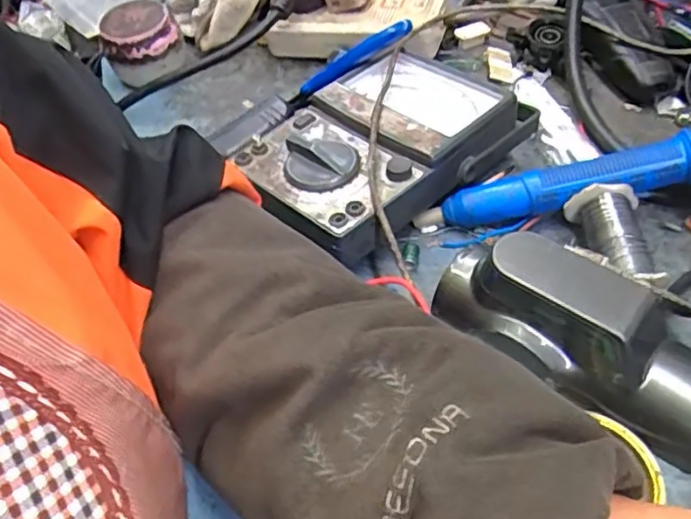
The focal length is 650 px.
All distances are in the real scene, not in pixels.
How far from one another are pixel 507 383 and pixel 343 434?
2.42 inches

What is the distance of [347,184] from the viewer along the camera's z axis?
1.274ft

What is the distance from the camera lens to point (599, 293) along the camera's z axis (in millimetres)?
309

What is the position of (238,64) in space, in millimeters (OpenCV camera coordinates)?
(-95, -174, 578)

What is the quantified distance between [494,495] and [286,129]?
0.30 m

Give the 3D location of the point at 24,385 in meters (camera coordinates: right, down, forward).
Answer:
(-0.086, 0.034, 0.181)

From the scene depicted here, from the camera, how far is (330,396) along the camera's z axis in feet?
0.78

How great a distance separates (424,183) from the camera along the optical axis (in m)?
0.40

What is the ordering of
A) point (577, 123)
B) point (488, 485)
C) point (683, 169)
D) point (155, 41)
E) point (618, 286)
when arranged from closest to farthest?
point (488, 485) → point (618, 286) → point (683, 169) → point (577, 123) → point (155, 41)

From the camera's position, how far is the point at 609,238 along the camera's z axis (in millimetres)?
364

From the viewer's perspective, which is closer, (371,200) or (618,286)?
(618,286)

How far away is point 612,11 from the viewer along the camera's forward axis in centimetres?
50.1

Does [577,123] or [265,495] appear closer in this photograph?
[265,495]

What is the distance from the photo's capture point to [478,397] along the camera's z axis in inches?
8.50

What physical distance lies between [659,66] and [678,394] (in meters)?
0.27

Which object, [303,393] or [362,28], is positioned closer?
[303,393]

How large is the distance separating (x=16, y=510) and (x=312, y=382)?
101mm

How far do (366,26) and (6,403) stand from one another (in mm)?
421

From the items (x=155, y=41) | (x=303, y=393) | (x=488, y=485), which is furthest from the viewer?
(x=155, y=41)

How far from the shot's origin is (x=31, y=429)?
0.584 ft

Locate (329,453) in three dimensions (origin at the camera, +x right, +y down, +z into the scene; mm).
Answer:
(-5, 69, 233)

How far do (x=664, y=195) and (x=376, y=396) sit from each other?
0.910 ft

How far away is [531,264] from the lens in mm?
324
